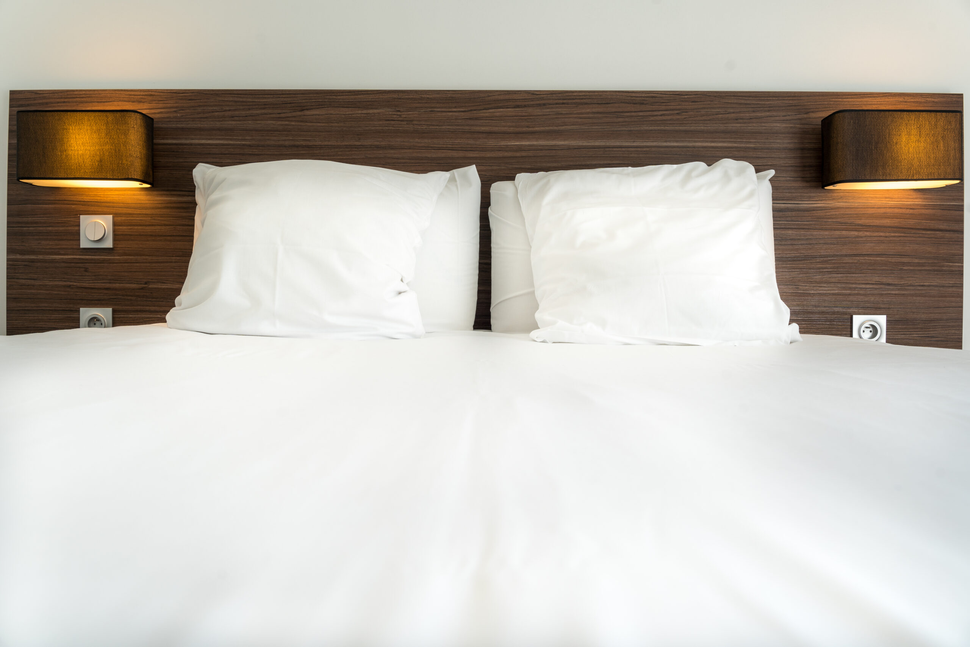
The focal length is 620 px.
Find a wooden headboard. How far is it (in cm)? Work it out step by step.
Position in the image: (502, 144)
Edges: (14, 179), (958, 199)
Apparent size = √((958 - 14)² + (199 - 179)²) = 944 px
Real size ≈ 231.0 cm
Distance from the camera = focal length · real size / apparent size = 620 · 231.0 / 944 = 151.7 cm
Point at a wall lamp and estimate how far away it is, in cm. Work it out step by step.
Position in the image: (891, 148)
Edges: (822, 151), (962, 146)
Apparent size = √((962 - 822)² + (151 - 146)²) = 140 px
Real size ≈ 32.0 cm
Distance from the camera = focal length · real size / apparent size = 620 · 32.0 / 140 = 141.7 cm
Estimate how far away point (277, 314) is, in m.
1.095
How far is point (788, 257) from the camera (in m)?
1.504
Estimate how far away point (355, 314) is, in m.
1.109
